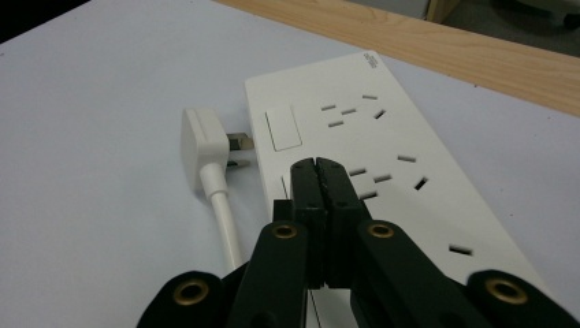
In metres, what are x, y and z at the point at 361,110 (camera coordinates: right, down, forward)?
(0.038, -0.028, 0.155)

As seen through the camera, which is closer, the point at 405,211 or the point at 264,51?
the point at 405,211

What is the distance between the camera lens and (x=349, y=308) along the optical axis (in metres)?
0.082

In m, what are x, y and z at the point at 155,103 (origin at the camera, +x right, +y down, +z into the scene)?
(-0.099, -0.045, 0.219)

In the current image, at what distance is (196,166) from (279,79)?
73 mm

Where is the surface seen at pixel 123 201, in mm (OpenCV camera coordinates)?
(-94, 22, 168)

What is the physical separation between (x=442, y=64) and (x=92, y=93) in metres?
0.283

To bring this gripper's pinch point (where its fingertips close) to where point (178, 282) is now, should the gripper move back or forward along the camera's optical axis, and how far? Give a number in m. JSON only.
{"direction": "back", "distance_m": 0.054}

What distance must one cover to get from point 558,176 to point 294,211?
15.1 cm

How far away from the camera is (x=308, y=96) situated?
0.166m

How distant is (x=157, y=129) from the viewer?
0.202m

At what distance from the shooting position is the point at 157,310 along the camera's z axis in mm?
52

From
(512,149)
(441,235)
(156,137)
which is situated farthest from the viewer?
(156,137)

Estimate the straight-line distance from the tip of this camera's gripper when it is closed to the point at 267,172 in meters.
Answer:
0.032

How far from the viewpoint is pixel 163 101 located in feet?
0.717

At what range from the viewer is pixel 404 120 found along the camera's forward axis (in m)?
0.147

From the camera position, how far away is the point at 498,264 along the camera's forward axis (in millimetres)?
103

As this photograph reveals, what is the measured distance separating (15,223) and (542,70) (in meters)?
0.367

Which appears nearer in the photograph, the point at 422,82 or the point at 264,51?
the point at 422,82

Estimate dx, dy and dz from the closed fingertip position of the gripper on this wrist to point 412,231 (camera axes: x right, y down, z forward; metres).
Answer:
(0.038, 0.019, 0.001)

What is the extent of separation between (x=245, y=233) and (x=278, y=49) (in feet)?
0.521

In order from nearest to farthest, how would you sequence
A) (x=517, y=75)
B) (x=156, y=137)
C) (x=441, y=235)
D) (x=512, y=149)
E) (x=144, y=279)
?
(x=441, y=235), (x=144, y=279), (x=512, y=149), (x=156, y=137), (x=517, y=75)

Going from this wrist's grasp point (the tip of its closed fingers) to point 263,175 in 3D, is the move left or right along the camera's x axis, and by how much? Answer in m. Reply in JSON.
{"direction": "left", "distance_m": 0.021}

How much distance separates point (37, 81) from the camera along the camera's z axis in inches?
10.07

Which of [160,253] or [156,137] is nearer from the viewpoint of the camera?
[160,253]

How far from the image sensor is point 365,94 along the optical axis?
16.2cm

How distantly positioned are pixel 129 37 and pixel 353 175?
269 mm
